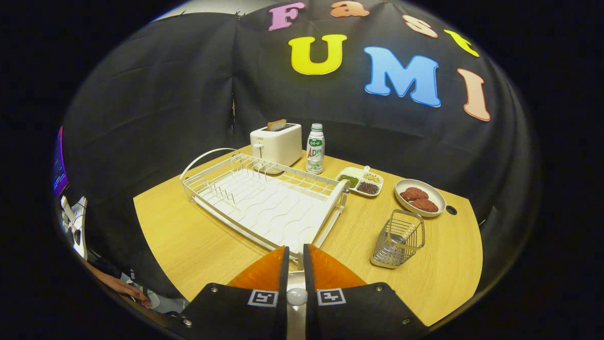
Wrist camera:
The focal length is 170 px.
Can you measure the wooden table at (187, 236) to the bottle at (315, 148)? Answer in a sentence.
It's about 19 inches.
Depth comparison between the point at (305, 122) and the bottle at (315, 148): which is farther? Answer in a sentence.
That's the point at (305, 122).
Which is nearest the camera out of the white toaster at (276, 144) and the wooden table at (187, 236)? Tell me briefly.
the wooden table
